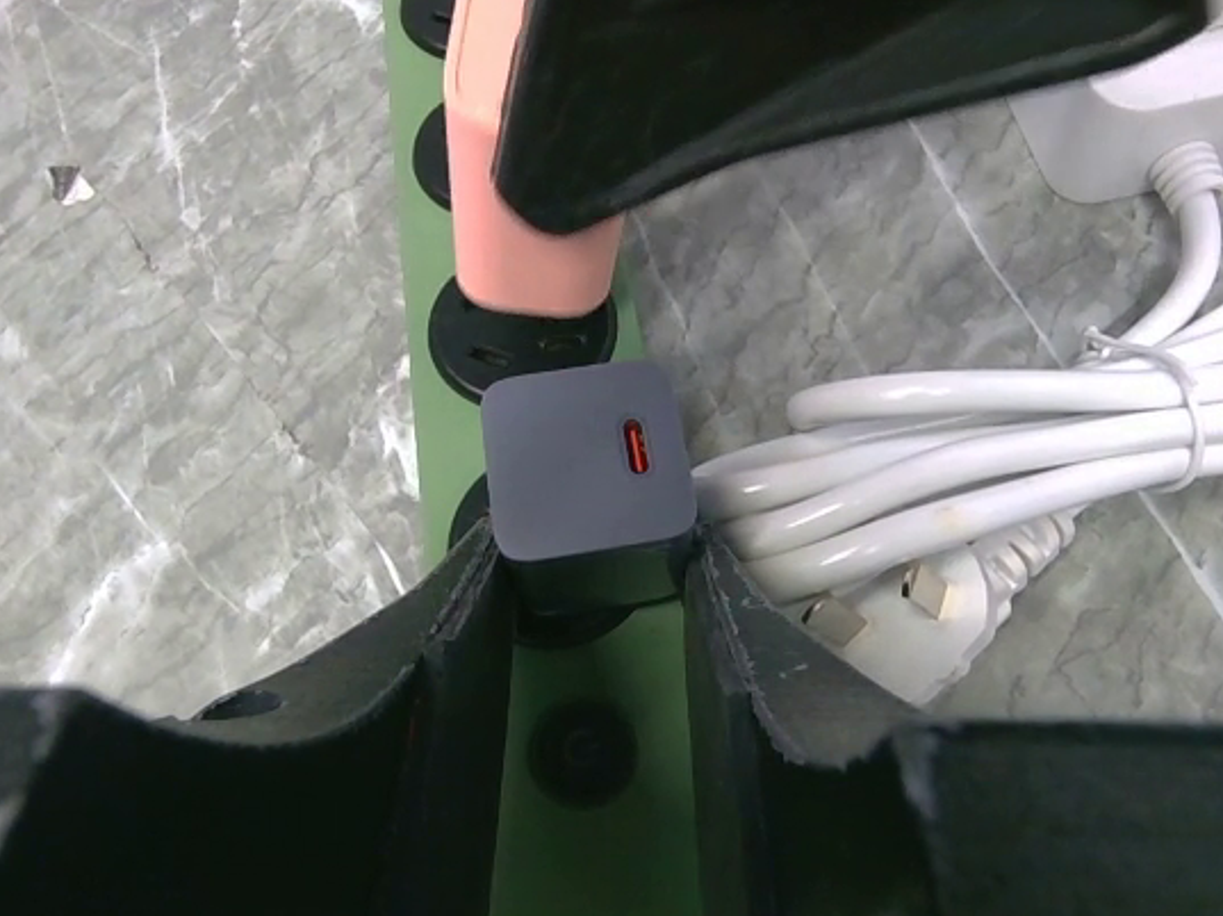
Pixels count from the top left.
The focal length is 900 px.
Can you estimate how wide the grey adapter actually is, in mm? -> approx. 28 mm
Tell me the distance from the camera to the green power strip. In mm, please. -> approx. 136 mm
